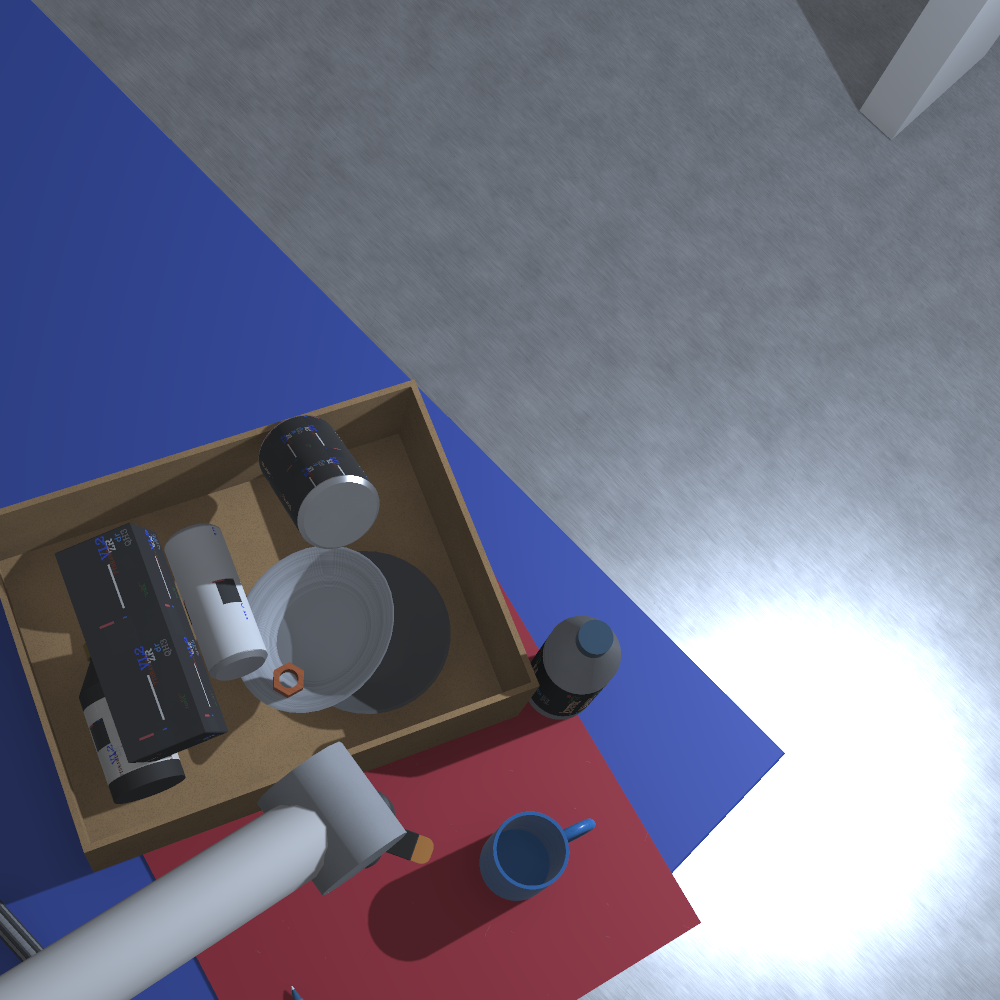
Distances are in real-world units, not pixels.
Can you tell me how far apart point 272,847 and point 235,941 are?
0.571 m

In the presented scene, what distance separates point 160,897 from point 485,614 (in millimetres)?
675

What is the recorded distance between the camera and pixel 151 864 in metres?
1.540

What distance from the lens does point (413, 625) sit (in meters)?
1.637

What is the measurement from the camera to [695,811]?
1.630m

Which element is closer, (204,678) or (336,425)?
(204,678)

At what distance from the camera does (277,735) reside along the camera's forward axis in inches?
62.62

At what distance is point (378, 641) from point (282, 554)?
160 mm

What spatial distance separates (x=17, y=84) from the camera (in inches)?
69.70

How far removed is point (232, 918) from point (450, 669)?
669 millimetres

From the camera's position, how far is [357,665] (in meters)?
1.546

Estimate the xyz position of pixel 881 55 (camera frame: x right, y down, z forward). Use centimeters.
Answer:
(61.0, -71.1, 283.5)

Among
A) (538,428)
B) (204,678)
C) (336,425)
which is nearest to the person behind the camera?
(204,678)

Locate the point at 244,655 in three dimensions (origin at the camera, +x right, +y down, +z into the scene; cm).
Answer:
(-21.9, 13.4, 152.3)

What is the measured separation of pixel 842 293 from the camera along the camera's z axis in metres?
2.681

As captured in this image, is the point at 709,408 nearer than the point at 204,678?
No

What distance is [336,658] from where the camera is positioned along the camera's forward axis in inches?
61.47
